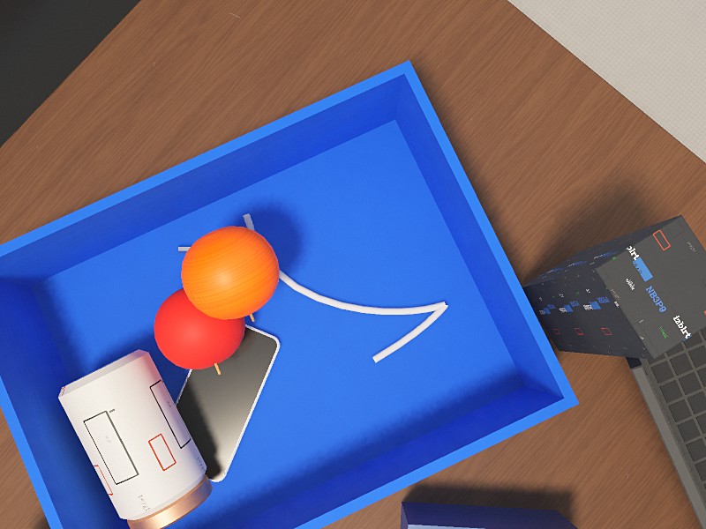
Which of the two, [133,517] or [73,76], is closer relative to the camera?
[133,517]

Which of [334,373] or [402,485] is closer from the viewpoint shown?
[402,485]

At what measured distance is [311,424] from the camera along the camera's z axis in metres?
0.62

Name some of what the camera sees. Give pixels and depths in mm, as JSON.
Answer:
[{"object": "box", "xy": [626, 294], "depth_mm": 438}]

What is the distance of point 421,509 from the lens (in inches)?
23.55

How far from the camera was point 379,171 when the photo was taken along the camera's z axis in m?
0.65

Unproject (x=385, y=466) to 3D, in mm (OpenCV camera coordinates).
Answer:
(27, 171, 566)

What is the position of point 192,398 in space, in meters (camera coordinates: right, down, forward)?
(-0.148, 0.124, 0.620)

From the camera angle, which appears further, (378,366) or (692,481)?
(378,366)

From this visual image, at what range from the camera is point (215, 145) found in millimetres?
655

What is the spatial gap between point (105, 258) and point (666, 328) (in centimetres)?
48.7

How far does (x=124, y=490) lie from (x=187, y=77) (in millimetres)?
387

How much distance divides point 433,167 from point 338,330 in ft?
0.57

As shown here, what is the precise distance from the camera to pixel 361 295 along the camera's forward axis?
0.64 meters

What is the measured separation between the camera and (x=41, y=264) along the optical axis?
590 millimetres

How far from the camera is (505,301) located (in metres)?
0.56

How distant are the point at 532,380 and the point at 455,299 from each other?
103 mm

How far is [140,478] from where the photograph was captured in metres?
0.54
